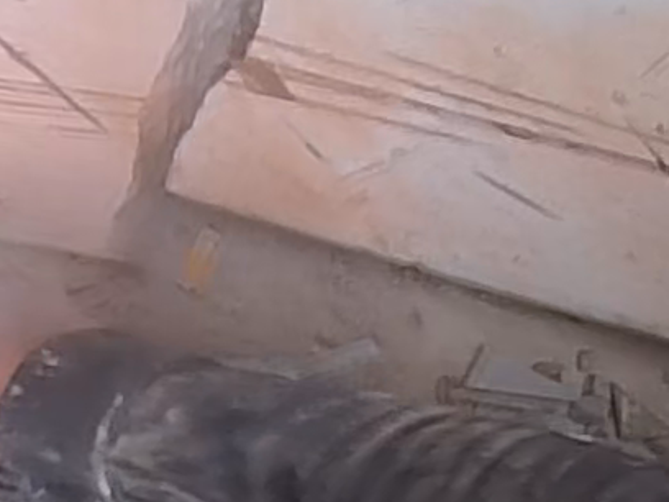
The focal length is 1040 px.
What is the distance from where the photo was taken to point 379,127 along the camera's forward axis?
501 millimetres

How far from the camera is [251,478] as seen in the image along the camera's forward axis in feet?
0.995

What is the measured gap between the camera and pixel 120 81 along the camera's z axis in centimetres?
50.7

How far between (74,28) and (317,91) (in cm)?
11.7

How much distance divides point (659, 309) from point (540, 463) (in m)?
0.235

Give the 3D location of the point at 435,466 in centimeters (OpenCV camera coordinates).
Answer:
(2.9, 5.9, 29.0)

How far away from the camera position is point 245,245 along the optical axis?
0.574 meters

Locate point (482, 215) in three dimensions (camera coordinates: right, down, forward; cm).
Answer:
(7.3, -1.7, 49.7)

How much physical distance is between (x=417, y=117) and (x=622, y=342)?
0.179m

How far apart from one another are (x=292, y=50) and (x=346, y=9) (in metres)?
0.033

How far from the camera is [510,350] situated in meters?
0.568

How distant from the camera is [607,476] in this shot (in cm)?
27.4

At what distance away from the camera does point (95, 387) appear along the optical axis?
0.324m

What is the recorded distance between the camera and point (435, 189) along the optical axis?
1.631 feet

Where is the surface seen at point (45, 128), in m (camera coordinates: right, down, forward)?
(-0.131, -0.058, 0.510)

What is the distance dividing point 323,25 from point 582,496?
11.76 inches

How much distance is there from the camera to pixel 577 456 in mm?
286
